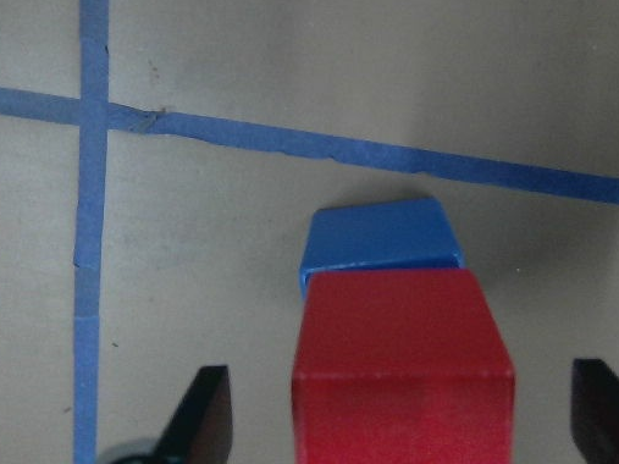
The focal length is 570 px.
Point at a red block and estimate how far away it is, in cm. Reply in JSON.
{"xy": [403, 369], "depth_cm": 12.0}
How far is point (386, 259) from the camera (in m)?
0.17
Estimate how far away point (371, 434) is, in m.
0.12
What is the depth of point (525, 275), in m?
0.22
